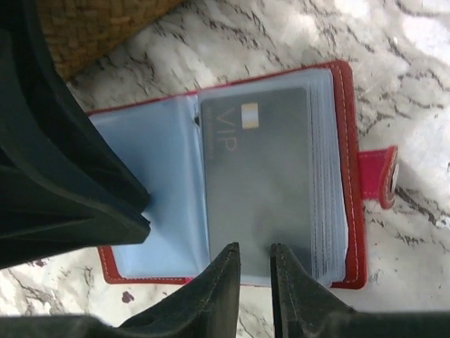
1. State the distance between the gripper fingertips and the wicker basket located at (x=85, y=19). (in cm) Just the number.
13.2
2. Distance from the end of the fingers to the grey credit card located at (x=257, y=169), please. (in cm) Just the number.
3.9
